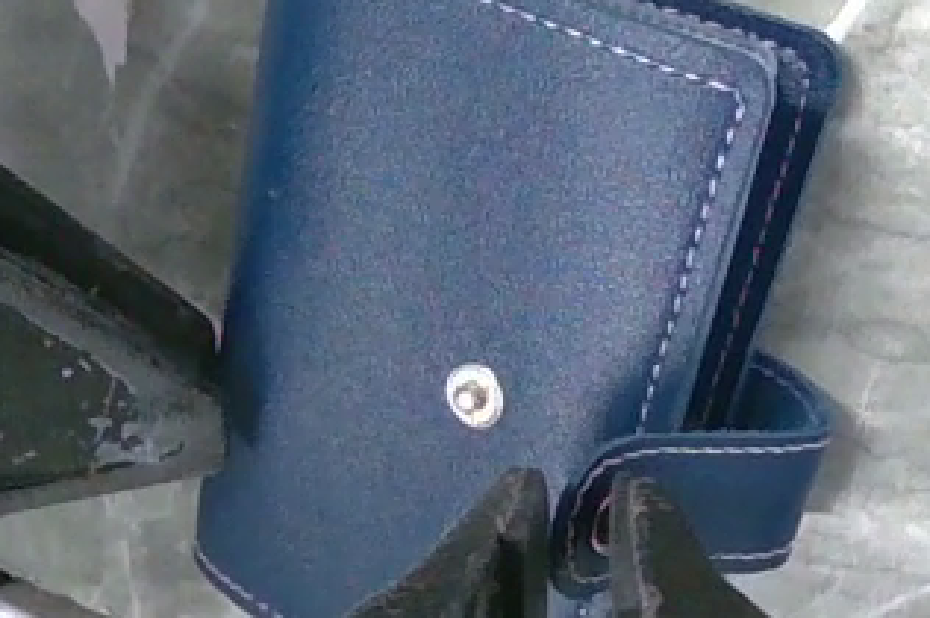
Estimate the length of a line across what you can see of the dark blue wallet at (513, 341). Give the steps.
True size ≈ 8.3 cm
Endpoints: (228, 302), (811, 383)
Size in the image = √((811 - 228)² + (383 - 302)²) = 589 px
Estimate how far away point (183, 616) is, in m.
0.233
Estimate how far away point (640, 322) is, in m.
0.154
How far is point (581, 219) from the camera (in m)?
0.154
